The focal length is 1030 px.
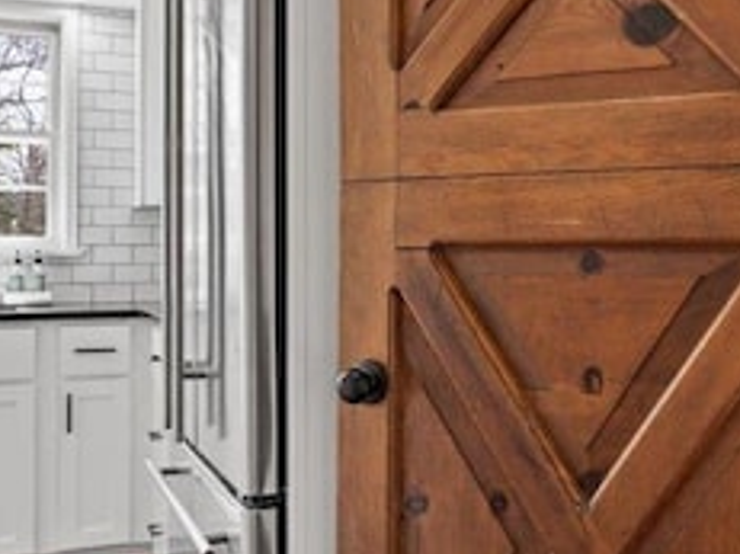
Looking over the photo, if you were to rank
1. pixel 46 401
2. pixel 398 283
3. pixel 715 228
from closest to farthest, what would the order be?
pixel 715 228
pixel 398 283
pixel 46 401

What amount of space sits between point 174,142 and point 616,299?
4.74ft

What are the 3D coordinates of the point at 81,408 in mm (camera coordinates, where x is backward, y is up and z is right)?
(-4292, -516, -1119)

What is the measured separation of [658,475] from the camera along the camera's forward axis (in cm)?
139

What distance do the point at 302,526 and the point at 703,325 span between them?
2.61ft

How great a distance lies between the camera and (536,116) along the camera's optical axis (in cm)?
149

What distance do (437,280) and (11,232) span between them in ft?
12.0

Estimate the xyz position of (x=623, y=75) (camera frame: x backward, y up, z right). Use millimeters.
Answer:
(-1423, 289, 364)

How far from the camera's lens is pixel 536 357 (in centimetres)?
152

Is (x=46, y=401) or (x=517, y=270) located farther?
(x=46, y=401)

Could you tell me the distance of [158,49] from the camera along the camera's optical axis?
460cm

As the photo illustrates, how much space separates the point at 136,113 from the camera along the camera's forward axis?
191 inches

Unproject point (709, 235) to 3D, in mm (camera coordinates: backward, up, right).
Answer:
(-1337, 56, 460)

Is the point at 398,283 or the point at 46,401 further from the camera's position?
the point at 46,401

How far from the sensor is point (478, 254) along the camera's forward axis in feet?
5.17

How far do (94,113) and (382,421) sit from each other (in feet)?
11.9

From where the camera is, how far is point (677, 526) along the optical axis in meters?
1.39

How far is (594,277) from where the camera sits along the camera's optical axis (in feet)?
4.80

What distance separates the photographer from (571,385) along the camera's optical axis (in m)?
1.48

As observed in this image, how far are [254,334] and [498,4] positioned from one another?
709 mm

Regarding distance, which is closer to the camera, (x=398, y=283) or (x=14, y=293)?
(x=398, y=283)

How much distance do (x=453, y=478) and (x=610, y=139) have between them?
58 centimetres

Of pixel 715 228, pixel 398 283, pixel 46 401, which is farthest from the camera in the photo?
pixel 46 401
